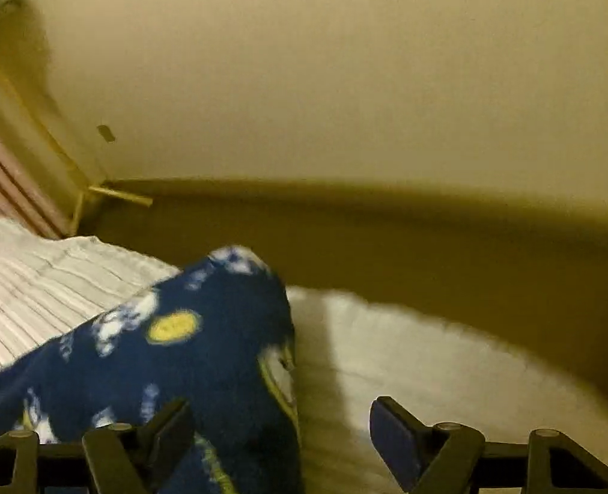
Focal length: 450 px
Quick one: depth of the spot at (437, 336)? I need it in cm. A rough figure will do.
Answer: 22
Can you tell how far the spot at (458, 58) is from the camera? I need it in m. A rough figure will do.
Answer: 0.81
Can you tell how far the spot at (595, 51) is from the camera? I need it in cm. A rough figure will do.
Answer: 64
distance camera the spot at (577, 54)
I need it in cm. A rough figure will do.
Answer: 67
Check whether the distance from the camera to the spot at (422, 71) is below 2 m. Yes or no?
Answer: Yes
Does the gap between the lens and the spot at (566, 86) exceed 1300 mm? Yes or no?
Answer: No
